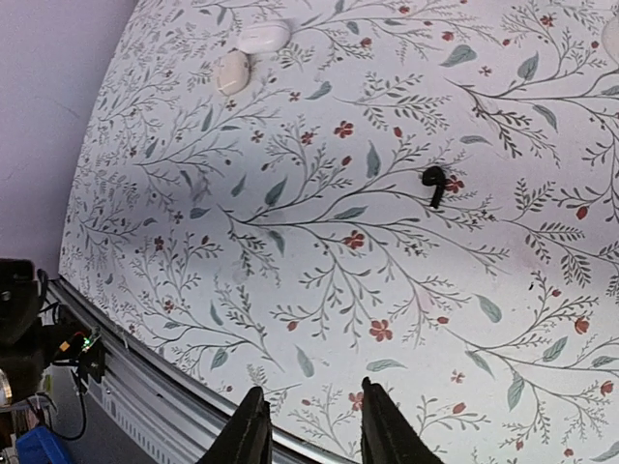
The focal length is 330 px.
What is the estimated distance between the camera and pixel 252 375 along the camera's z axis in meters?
0.288

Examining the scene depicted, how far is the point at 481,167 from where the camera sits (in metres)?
0.219

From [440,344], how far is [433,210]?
9.9 cm

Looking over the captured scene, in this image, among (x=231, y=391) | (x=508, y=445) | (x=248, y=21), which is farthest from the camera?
(x=248, y=21)

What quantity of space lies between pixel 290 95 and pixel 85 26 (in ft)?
2.029

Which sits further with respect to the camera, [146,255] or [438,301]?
[146,255]

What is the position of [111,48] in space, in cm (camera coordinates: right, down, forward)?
(-46.7, -42.5, 59.7)

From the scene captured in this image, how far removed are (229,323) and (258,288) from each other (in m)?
0.050

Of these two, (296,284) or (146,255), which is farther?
(146,255)

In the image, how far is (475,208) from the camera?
0.716 feet

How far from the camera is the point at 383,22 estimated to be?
268 millimetres

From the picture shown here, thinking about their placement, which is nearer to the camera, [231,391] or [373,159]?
[373,159]

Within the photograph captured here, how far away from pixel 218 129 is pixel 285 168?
11.0 cm

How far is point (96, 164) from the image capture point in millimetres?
491

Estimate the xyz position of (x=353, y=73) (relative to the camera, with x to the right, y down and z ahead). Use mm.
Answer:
(39, -142, 277)

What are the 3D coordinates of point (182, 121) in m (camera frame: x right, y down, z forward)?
(-0.162, -0.137, 0.381)

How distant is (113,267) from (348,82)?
0.398 meters

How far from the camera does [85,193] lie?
0.498 metres

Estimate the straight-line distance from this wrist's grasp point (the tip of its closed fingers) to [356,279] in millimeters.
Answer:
165

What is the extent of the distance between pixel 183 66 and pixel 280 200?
27.7 cm

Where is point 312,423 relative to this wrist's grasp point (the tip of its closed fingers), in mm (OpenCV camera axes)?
(1, 117, 161)

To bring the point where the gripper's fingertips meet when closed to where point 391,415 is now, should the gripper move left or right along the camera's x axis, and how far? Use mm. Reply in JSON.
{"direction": "right", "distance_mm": 19}

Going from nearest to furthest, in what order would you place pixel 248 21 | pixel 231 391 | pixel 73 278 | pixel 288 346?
1. pixel 288 346
2. pixel 231 391
3. pixel 248 21
4. pixel 73 278

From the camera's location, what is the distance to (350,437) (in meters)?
0.237

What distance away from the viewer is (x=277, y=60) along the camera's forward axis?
32.2cm

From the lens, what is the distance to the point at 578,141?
7.21 inches

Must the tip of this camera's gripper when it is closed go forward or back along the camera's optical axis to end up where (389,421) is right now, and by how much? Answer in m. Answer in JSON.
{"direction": "back", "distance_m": 0.023}
